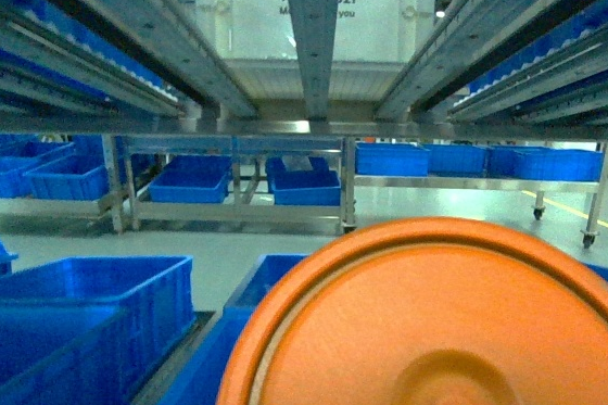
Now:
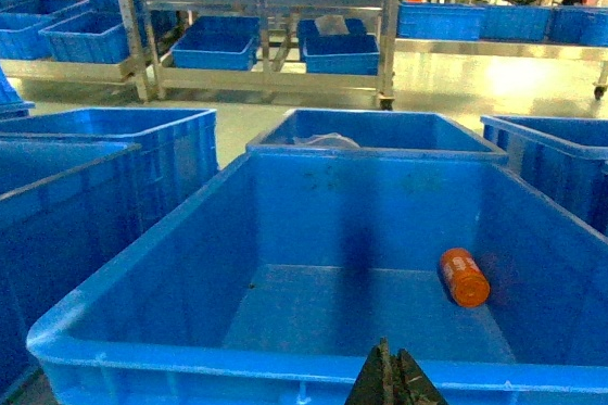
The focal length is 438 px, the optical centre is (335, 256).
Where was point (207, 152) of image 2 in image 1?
[183, 297]
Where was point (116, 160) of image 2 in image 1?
[105, 329]
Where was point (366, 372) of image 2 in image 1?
on the gripper
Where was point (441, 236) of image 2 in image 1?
hidden
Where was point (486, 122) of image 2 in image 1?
hidden
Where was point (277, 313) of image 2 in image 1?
out of view
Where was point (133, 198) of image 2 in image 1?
[115, 360]
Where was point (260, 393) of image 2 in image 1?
out of view
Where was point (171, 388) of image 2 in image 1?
out of view
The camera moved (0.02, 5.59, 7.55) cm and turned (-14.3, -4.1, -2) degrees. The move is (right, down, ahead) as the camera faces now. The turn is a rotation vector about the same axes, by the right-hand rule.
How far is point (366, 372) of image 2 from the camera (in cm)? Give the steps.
Same point in image 1: it moves with the camera, so can't triangulate
Depth ~ 8.8 cm
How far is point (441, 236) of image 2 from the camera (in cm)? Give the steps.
Same point in image 1: hidden, so can't triangulate
Depth ~ 58.3 cm
